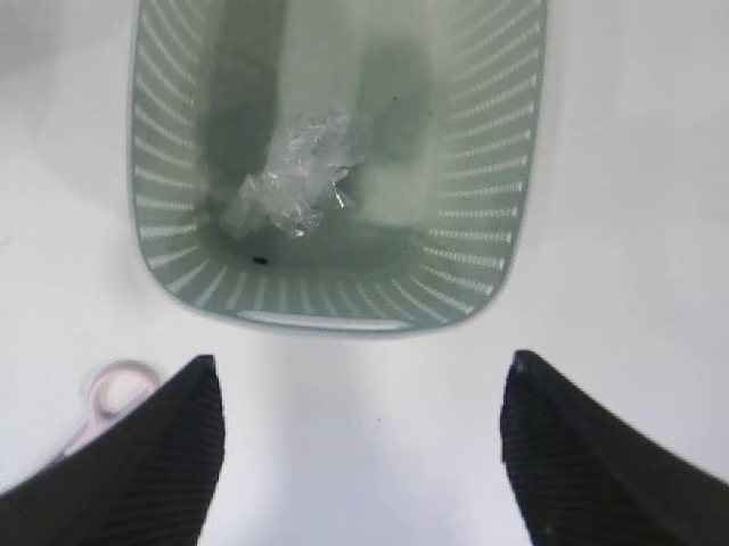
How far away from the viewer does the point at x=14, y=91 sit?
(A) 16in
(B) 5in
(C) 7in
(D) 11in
(D) 11in
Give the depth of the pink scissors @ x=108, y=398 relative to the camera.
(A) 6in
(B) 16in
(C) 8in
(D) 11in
(D) 11in
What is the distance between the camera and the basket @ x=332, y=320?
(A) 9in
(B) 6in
(A) 9in
